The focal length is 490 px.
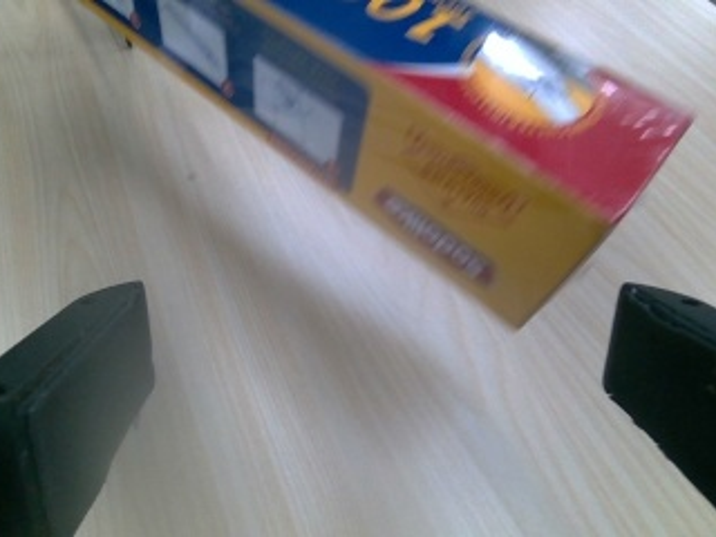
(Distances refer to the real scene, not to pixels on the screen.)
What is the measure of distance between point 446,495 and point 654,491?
0.10 m

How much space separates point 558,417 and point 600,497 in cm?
3.8

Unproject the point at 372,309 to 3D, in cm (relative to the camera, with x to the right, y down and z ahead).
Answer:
(0.8, 2.3, 26.8)

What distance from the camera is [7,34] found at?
369 mm

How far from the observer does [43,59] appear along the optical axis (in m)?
0.36

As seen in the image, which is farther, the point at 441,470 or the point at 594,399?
the point at 594,399

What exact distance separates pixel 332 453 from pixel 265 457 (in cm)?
3.2

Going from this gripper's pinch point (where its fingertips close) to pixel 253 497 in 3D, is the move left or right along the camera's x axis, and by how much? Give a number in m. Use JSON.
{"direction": "left", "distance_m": 0.051}

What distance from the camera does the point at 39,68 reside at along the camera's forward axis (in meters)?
0.35

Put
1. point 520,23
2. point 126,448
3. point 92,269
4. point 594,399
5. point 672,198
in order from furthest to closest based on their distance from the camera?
point 520,23 → point 672,198 → point 92,269 → point 594,399 → point 126,448

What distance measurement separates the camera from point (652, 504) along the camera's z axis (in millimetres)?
228

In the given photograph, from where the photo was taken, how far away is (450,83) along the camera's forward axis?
0.451ft

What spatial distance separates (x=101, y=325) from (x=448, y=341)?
210mm

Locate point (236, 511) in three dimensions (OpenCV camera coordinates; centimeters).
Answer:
(-5.5, 11.0, 21.6)

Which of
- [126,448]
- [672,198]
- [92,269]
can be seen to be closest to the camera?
[126,448]

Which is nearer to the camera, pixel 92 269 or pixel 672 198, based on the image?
pixel 92 269

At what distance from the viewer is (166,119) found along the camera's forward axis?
1.082 ft

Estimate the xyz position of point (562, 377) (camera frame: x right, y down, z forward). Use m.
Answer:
(0.105, 0.056, 0.255)

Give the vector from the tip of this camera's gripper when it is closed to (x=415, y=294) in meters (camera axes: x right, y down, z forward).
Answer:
(0.029, 0.006, 0.161)

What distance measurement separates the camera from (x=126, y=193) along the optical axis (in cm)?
29.8

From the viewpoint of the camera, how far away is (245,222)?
0.956ft

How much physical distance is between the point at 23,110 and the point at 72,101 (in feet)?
0.11

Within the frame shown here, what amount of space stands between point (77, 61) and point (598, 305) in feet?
1.30

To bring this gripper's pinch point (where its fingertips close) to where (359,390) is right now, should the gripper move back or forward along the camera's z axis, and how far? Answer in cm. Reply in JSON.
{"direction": "forward", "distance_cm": 13.3}

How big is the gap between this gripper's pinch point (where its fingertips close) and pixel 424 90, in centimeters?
6.5

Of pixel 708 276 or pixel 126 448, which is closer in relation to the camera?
pixel 126 448

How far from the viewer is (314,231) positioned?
0.29 metres
